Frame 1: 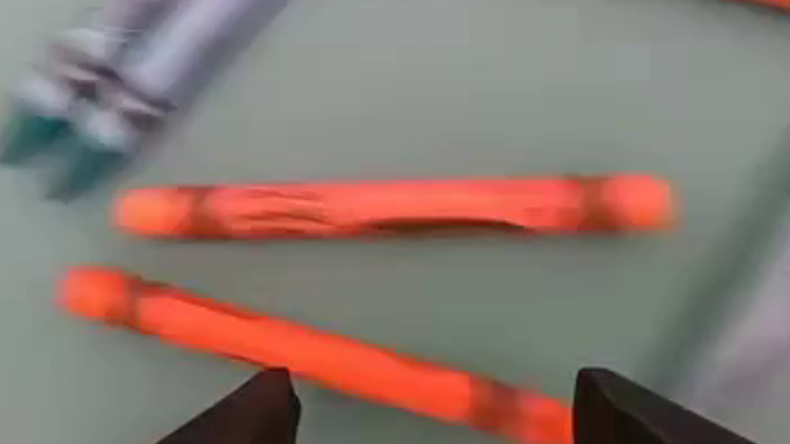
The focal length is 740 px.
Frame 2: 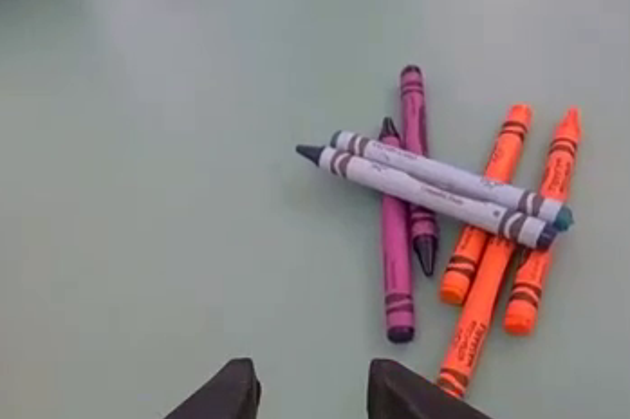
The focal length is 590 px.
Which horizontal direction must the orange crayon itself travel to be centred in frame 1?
left
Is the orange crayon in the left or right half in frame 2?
right
